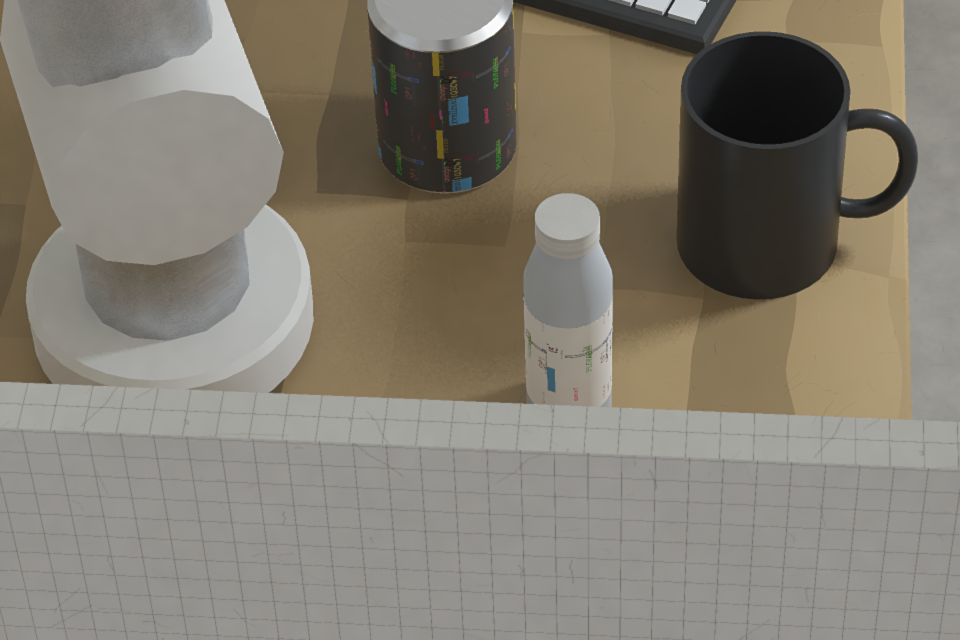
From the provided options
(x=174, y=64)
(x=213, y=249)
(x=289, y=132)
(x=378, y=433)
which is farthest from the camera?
(x=289, y=132)

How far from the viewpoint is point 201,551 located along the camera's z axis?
1063 mm

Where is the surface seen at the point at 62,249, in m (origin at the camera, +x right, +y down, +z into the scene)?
(-0.211, -0.036, 1.549)

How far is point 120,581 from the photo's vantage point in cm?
107.9

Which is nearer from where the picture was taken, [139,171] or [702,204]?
[139,171]

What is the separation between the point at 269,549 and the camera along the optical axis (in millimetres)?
1059

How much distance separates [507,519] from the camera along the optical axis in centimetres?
103.6

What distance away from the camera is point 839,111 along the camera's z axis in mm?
1495

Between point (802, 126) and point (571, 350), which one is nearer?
point (571, 350)

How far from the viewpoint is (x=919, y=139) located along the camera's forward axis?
2868mm

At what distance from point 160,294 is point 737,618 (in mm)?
494

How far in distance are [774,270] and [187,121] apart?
331mm

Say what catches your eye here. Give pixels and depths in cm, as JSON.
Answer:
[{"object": "can", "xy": [444, 90], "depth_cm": 155.5}, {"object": "mug", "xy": [772, 191], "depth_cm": 150.2}]

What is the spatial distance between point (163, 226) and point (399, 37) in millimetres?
186

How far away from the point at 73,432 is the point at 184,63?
0.391 meters

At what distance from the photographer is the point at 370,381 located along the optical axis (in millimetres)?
1531

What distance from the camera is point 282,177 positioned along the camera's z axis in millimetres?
1628

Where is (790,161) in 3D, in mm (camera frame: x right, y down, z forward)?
(151, -77, 1488)
